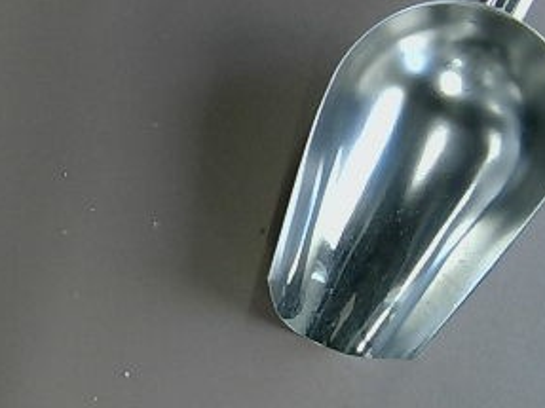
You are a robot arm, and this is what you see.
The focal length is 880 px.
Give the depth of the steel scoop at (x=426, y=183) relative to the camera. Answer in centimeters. 36.7 cm or so.
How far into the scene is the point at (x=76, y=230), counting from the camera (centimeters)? 36.0 cm or so.
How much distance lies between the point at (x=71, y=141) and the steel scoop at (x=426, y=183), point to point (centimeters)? I get 14.7 cm.
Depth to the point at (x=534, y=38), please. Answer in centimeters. Roughly 34.6 cm.
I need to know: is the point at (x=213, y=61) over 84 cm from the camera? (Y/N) N
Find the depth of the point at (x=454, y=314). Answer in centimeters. 38.8 cm.
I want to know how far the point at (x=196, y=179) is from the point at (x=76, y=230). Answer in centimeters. Close to 5.5 cm.
